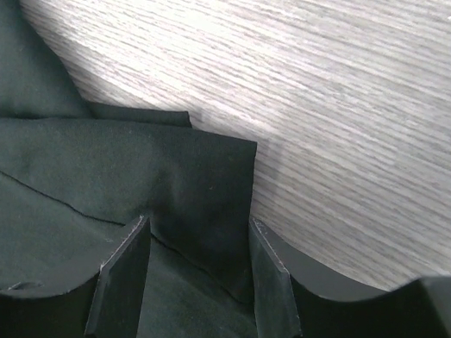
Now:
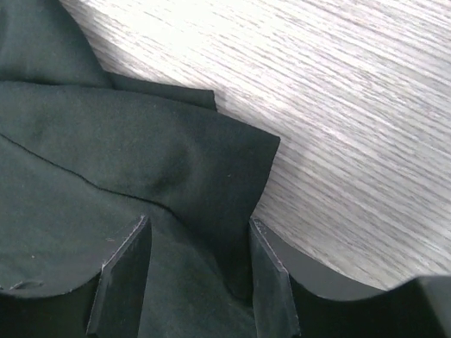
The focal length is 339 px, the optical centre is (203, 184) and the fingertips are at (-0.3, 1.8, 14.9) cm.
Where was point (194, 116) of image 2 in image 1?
[170, 136]
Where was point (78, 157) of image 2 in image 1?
[64, 186]
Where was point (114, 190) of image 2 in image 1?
[99, 218]
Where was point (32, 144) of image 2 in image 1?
[23, 176]
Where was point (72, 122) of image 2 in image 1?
[54, 152]
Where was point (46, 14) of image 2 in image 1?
[27, 51]
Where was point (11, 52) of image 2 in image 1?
[0, 89]
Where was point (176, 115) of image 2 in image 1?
[152, 138]
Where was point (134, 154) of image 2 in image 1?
[114, 180]
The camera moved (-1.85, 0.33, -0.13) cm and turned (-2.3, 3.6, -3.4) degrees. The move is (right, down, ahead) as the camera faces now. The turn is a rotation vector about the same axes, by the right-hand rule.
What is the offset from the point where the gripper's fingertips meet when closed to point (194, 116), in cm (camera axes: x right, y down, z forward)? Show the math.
Match in image 1: (170, 136)
Lens distortion: small
Corrected for the turn = (170, 136) rotated by (2.3, -3.6, 3.4) degrees = (151, 119)
Shift in x = 151 - 194 = -43 px
Pixels from centre = 151 - 203 = -52 px
Depth = (focal length * move right - pixels from centre * move ahead) / shift = (339 * (-1.85) - (-52) * (-0.13)) / (-43) = (-627.15 - 6.76) / (-43) = -633.91 / (-43) = 14.7 cm
Right of the camera = (x - centre x) * depth / focal length = (194 - 203) * 14.7 / 339 = -0.4 cm
Down from the camera = (y - centre y) * depth / focal length = (116 - 184) * 14.7 / 339 = -2.9 cm
Offset = (right, down, depth) - fingertips = (-0.4, -2.9, 14.7) - (-0.3, 1.8, 14.9) = (-0.1, -4.7, -0.2) cm
Between the fingers? no
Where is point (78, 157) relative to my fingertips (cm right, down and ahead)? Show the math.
Match in image 1: (64, 186)
Lens distortion: small
Corrected for the turn = (64, 186) rotated by (2.3, -3.6, 3.4) degrees = (39, 163)
Shift in x = 39 - 78 = -39 px
Pixels from centre = 39 - 203 = -164 px
Depth = (focal length * move right - pixels from centre * move ahead) / shift = (339 * (-1.85) - (-164) * (-0.13)) / (-39) = (-627.15 - 21.32) / (-39) = -648.47 / (-39) = 16.6 cm
Right of the camera = (x - centre x) * depth / focal length = (78 - 203) * 16.6 / 339 = -6.1 cm
Down from the camera = (y - centre y) * depth / focal length = (157 - 184) * 16.6 / 339 = -1.3 cm
Offset = (right, down, depth) - fingertips = (-6.1, -1.3, 16.6) - (-0.3, 1.8, 14.9) = (-5.8, -3.1, 1.7) cm
Between the fingers? no
